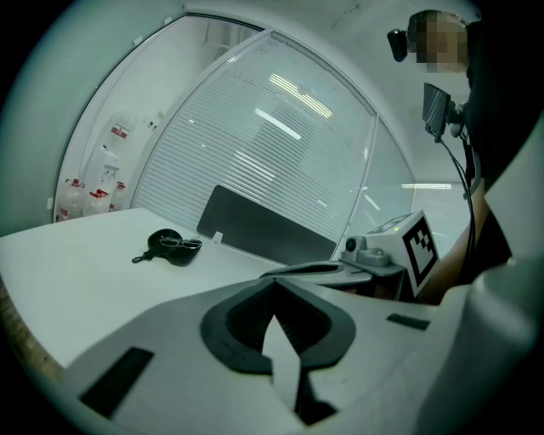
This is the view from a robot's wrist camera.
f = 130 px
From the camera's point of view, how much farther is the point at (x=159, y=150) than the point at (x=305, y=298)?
362 millimetres
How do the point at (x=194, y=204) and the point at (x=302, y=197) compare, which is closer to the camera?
the point at (x=194, y=204)
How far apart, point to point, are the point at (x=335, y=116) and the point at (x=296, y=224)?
810 millimetres
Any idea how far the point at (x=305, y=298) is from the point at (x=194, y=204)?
593 millimetres
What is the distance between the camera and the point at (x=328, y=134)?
702 millimetres
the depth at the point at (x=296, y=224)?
651 millimetres
